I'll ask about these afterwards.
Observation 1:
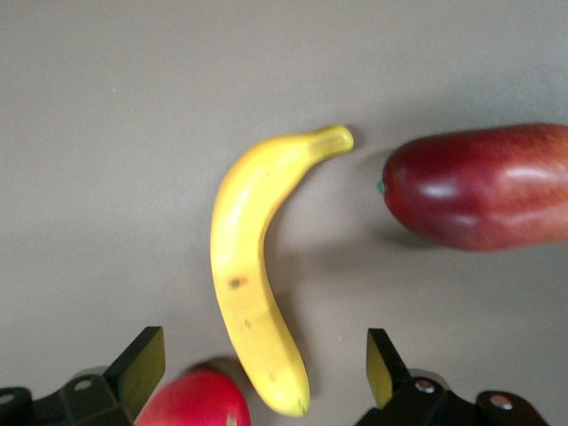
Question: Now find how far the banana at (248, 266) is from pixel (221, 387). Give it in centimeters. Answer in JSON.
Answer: {"estimate_cm": 9.0}

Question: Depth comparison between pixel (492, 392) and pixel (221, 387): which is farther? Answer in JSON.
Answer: {"estimate": "pixel (221, 387)"}

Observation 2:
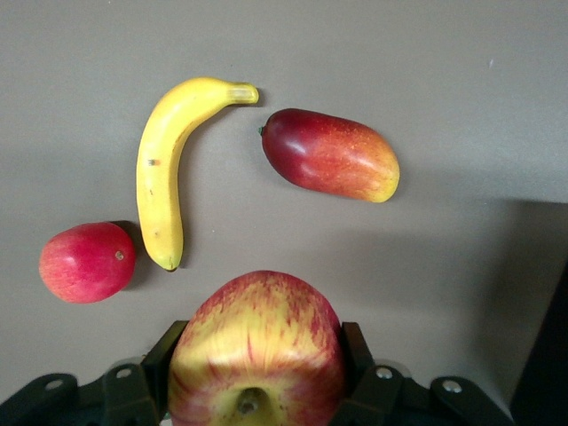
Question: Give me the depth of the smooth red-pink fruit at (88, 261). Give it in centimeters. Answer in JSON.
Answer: {"estimate_cm": 29.5}

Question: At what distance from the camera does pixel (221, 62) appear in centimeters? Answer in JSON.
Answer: {"estimate_cm": 31.9}

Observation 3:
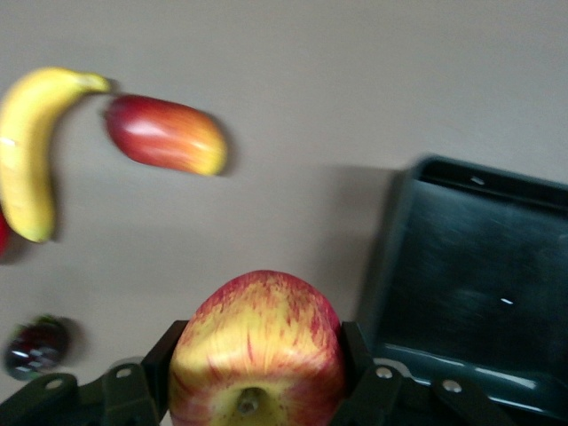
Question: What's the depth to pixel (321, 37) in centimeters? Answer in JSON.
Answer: {"estimate_cm": 33.9}

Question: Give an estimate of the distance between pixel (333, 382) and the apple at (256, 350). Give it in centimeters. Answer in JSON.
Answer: {"estimate_cm": 2.9}

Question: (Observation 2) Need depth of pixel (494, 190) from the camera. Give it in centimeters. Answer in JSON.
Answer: {"estimate_cm": 31.1}

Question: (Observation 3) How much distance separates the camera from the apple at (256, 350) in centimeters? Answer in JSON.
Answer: {"estimate_cm": 11.0}

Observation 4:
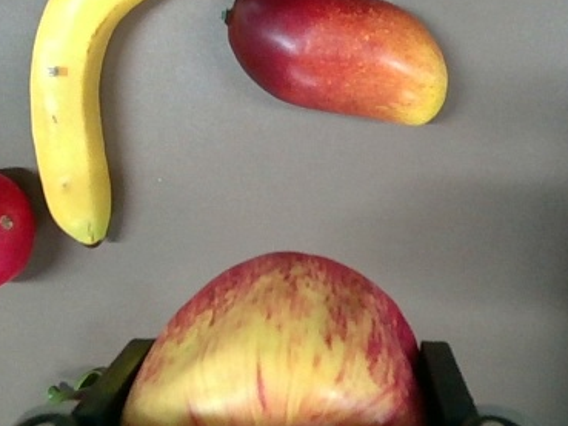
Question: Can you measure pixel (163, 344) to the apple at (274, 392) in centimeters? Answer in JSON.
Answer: {"estimate_cm": 3.1}

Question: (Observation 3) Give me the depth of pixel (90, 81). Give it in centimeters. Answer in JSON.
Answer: {"estimate_cm": 33.8}

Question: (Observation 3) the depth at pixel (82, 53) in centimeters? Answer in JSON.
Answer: {"estimate_cm": 35.9}

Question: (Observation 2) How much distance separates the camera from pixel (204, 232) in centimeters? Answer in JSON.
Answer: {"estimate_cm": 34.8}

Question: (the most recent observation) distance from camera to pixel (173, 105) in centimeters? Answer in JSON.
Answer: {"estimate_cm": 36.5}

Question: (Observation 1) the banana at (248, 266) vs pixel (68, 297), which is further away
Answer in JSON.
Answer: {"estimate": "pixel (68, 297)"}

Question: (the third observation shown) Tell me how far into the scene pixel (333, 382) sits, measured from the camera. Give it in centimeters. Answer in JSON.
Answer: {"estimate_cm": 11.7}

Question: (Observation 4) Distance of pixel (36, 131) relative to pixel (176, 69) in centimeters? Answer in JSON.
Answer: {"estimate_cm": 8.6}

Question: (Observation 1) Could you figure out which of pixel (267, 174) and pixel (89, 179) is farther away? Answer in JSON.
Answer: {"estimate": "pixel (89, 179)"}

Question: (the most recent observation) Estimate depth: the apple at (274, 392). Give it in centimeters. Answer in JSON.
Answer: {"estimate_cm": 11.4}

